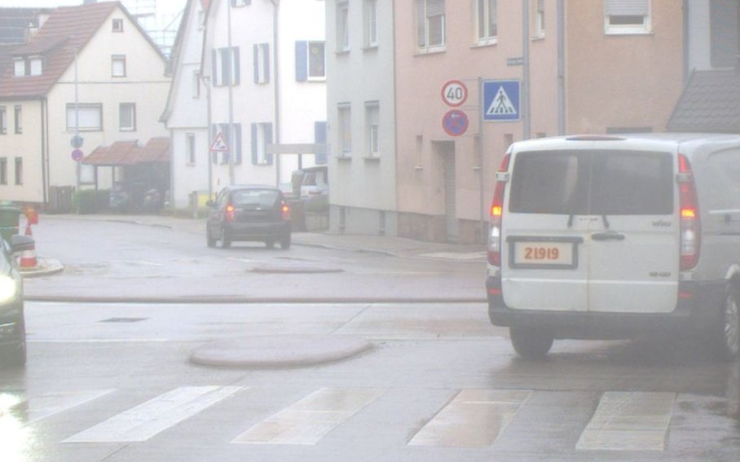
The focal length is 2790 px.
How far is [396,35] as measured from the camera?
70996 millimetres

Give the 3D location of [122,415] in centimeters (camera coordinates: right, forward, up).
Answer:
(-158, 1782, -118)

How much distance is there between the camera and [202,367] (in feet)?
72.2

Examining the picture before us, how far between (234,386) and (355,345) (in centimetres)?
314

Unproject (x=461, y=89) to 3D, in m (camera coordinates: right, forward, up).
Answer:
(1.92, 58.29, 2.93)

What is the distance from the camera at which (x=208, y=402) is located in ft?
61.7

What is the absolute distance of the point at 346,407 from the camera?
18319 millimetres

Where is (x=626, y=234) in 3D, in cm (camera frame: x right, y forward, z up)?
(201, 2193, -2)

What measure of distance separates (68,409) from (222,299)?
11.5m

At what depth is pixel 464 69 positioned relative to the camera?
207 ft

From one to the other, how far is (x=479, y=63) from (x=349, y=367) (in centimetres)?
4018

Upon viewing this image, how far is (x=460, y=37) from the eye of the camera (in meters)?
64.8

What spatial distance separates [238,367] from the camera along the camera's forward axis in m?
21.8

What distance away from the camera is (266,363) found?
858 inches

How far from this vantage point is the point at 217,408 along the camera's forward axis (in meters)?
18.3
